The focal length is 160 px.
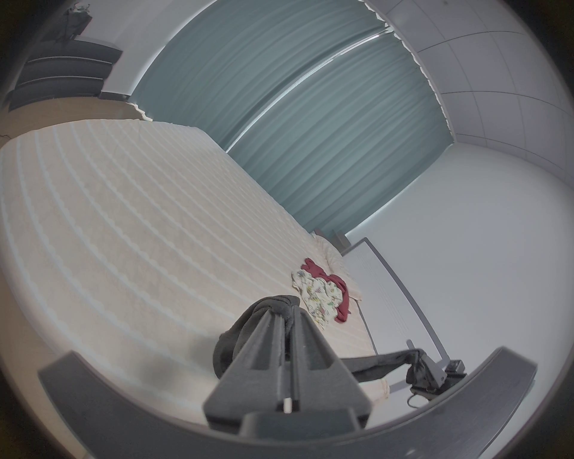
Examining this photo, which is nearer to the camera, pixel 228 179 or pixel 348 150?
pixel 228 179

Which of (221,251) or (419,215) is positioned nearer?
(221,251)

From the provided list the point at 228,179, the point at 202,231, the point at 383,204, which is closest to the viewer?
the point at 202,231

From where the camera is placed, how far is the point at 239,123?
135.0 cm

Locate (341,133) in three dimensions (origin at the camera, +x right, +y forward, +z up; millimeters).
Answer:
(585, 1428, 1015)

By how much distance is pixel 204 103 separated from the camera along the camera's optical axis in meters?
1.206

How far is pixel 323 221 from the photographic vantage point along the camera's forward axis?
1.964 metres

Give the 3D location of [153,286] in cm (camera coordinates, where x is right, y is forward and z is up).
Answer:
(-28.1, 25.3, -12.0)

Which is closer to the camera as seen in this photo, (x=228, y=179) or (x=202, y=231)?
(x=202, y=231)

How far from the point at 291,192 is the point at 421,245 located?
4.754 ft

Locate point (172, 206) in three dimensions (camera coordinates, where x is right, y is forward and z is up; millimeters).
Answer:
(-367, 428, 73)

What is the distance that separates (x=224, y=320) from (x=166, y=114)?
2.104m

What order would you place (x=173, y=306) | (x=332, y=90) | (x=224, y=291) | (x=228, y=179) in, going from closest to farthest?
(x=173, y=306) < (x=224, y=291) < (x=228, y=179) < (x=332, y=90)

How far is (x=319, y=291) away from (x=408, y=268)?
97.8cm

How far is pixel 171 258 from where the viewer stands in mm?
329

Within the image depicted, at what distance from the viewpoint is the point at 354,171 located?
1637 millimetres

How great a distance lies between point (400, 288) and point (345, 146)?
1.484 m

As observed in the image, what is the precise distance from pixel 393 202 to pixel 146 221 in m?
2.285

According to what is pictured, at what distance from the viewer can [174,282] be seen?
0.300 m

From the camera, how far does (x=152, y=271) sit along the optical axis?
0.882 feet

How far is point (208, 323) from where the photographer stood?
0.301 metres

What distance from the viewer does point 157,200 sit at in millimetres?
388

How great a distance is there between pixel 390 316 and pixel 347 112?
1930 millimetres
